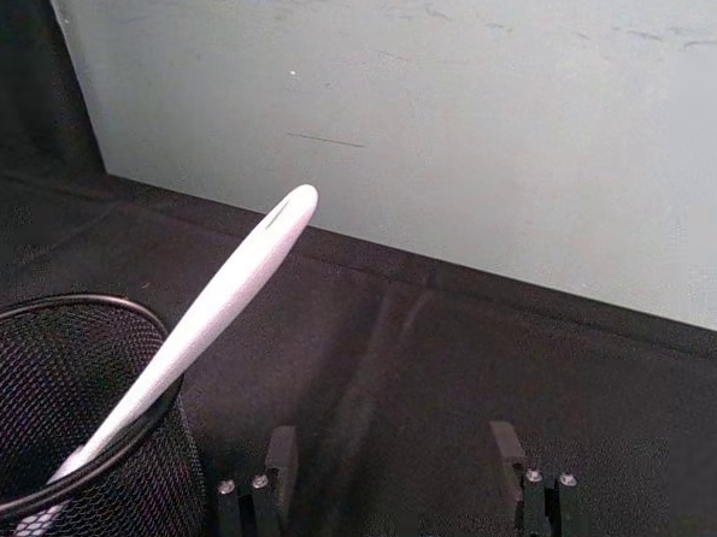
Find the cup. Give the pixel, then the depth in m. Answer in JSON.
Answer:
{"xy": [156, 487], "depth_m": 0.178}

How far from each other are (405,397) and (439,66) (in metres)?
0.462

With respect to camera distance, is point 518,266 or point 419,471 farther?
point 518,266

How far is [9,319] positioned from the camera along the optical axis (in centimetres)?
18.0

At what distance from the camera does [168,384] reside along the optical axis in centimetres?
13.5

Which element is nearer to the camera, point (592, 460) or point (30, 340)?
point (30, 340)

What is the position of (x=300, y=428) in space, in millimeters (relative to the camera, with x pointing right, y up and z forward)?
(-33, -91, 270)

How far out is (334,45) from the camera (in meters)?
0.629

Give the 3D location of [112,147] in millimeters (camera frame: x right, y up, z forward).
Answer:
(-463, 228, 886)

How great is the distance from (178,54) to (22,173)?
1.151 feet

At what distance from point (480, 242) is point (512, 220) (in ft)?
0.201

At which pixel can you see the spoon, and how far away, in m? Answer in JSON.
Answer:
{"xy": [222, 301], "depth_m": 0.119}

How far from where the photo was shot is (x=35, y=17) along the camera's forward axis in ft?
2.355

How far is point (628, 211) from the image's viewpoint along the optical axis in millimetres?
613

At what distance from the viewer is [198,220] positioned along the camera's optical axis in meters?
0.411

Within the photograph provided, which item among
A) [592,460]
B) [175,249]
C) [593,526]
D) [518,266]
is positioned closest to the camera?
[593,526]

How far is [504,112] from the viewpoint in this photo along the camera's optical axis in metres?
0.599

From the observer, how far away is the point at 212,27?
2.220 ft

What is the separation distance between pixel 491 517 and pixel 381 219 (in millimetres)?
565
